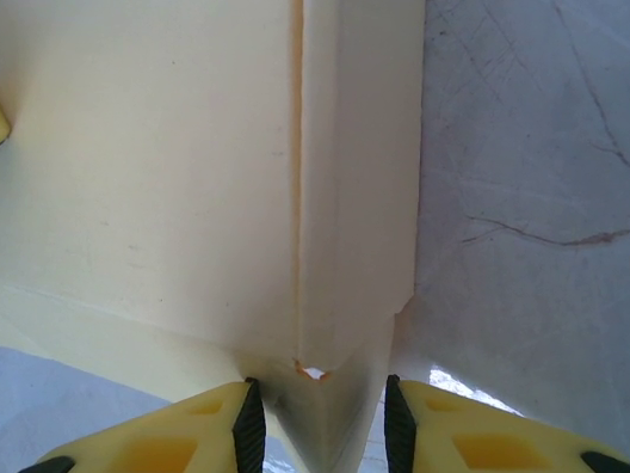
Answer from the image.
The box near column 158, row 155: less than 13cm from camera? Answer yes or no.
yes
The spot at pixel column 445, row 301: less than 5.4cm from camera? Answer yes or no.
no
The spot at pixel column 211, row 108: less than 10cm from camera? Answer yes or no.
yes
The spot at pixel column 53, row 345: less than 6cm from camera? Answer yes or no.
no
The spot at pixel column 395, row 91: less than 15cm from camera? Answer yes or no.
yes
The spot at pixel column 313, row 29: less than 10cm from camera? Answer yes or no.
yes
